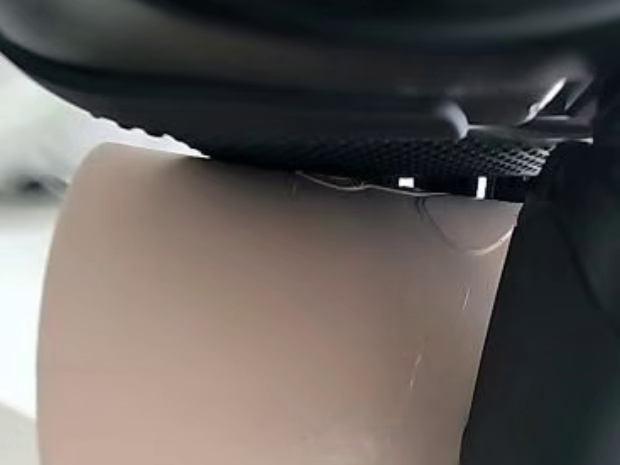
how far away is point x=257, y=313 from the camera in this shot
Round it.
0.09m

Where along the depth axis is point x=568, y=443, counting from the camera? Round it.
0.06m

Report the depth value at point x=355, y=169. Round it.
0.09m

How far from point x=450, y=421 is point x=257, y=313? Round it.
0.04m

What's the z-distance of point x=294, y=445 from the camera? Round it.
0.08m

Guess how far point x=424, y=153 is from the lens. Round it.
0.08m

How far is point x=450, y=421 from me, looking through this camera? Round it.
0.08m

